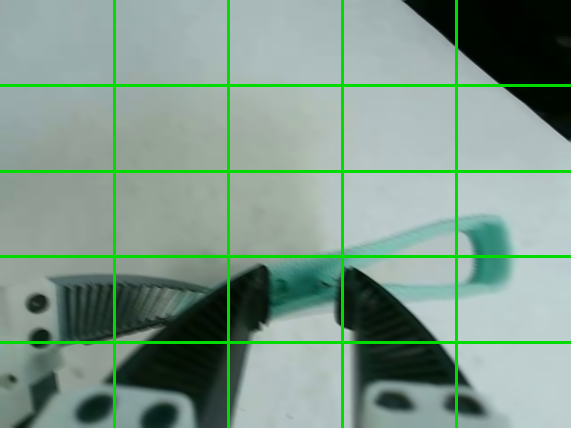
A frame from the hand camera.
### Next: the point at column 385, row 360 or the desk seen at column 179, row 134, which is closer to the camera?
That's the point at column 385, row 360.

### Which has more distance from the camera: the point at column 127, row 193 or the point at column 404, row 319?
The point at column 127, row 193, it's more distant.

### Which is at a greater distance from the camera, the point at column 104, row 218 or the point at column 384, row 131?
The farther one is the point at column 384, row 131.

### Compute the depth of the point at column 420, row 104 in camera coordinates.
That's 360 millimeters.

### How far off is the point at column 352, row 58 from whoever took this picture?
It's 359 millimeters away.

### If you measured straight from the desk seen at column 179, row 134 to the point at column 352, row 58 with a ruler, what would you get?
roughly 166 millimeters

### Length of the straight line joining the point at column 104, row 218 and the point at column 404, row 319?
Around 264 millimeters.

